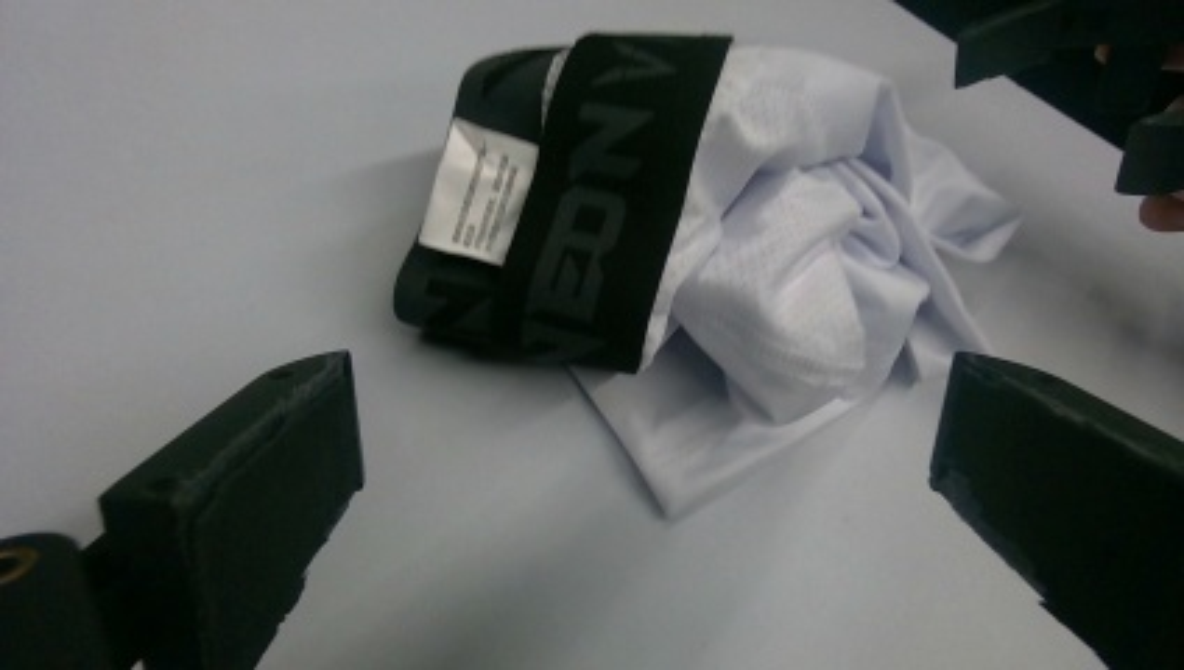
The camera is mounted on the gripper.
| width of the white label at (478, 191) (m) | 0.020 |
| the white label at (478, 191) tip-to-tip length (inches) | 1.2 |
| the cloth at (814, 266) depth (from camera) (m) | 0.149 |
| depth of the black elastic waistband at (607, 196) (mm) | 138 |
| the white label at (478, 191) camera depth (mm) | 143 |
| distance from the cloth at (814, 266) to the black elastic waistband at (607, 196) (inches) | 2.1 |
